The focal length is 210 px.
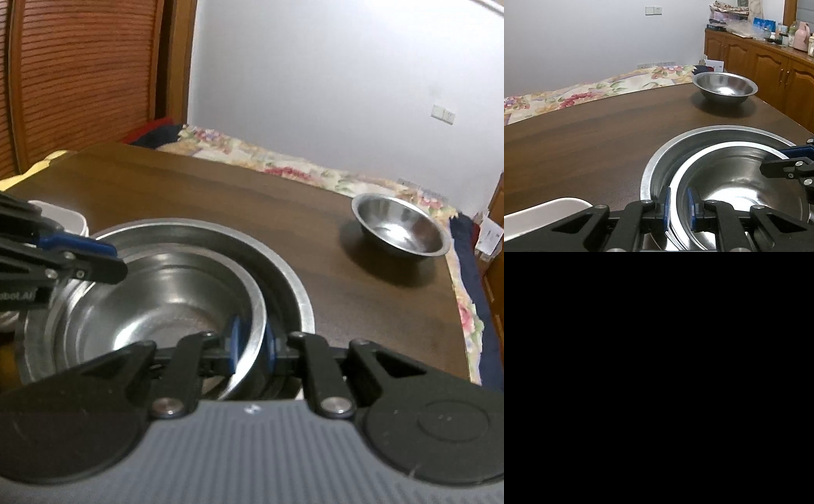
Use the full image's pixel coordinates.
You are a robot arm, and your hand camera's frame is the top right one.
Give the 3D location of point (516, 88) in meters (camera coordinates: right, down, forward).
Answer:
(-1.452, -0.406, 1.767)

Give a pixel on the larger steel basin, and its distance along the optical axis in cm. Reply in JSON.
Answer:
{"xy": [667, 156], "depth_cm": 18.7}

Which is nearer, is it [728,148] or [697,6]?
[728,148]

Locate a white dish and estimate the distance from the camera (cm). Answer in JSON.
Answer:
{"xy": [526, 218], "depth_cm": 16.1}

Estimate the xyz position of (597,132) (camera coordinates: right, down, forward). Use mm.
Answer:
(-101, 9, 336)

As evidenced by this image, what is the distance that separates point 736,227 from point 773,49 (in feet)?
5.26

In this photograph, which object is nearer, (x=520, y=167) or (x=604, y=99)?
(x=520, y=167)

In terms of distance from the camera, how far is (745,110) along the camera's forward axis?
0.39 meters

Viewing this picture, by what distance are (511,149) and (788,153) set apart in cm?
40.6

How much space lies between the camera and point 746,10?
1.80m

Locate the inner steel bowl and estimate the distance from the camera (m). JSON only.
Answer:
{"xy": [735, 190], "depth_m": 0.197}

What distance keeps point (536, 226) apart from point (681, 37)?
2.24m

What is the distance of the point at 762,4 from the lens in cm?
170.7

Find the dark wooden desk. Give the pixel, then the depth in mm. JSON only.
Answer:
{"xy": [571, 145], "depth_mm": 309}

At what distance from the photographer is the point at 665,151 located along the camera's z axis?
186 millimetres

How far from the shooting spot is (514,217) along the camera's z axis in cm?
15.5

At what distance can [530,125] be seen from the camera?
36.8cm

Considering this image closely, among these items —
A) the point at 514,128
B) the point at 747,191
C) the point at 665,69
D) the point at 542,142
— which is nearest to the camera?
the point at 747,191

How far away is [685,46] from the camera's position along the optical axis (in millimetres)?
2189

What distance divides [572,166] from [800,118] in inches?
55.93

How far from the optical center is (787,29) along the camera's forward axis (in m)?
1.47
